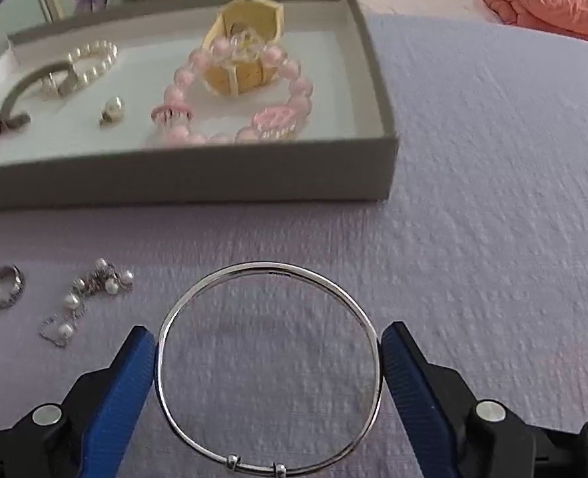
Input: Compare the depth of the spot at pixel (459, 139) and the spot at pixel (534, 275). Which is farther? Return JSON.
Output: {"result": "spot at pixel (459, 139)"}
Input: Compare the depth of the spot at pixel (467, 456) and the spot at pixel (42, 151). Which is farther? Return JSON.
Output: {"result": "spot at pixel (42, 151)"}
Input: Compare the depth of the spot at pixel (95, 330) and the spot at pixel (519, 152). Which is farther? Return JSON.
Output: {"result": "spot at pixel (519, 152)"}
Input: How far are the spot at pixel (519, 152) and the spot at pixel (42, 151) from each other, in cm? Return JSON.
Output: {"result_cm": 28.1}
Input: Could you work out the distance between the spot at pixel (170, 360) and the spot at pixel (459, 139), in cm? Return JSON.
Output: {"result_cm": 17.8}
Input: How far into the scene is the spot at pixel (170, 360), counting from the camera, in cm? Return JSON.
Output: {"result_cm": 13.8}
